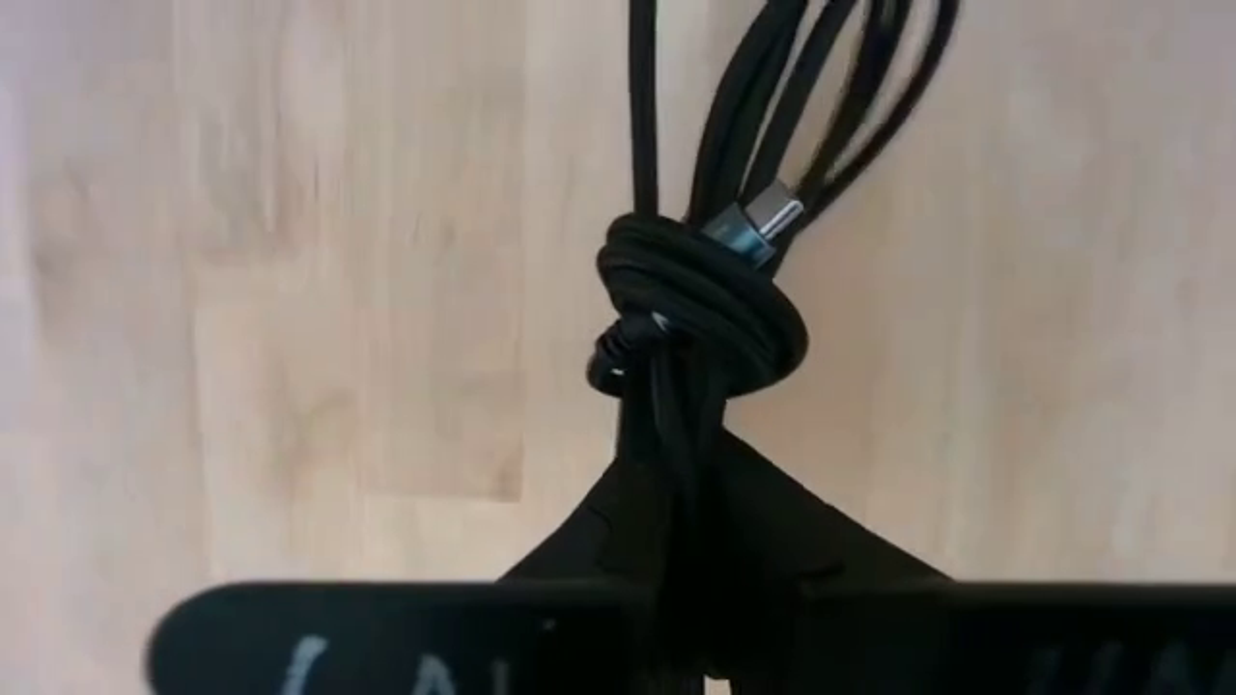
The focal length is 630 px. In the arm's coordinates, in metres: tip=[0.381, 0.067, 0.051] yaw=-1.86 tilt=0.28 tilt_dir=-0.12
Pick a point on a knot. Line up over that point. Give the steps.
Knot: at (692, 298)
Spot straight below the gripper: (673, 415)
Gap right in the picture ≈ 0.002 m
Gap up in the picture ≈ 0.029 m
Picture right, in the arm's axes = (cos(yaw), sin(yaw)) = (cos(-1.86), sin(-1.86)) = (-0.285, -0.958)
Picture up, in the arm's axes = (-sin(yaw), cos(yaw)) = (0.958, -0.285)
Move = gap right · picture right + gap up · picture up = 0.002 · (-0.285, -0.958) + 0.029 · (0.958, -0.285) = (0.027, -0.010) m
Goal = tip + move = (0.381, 0.067) + (0.027, -0.010) = (0.408, 0.057) m
Distance to move = √(0.027² + (-0.010)²) = 0.029 m
Lined up already (within 0.02 m)? 0.029 ≥ 0.02, so no
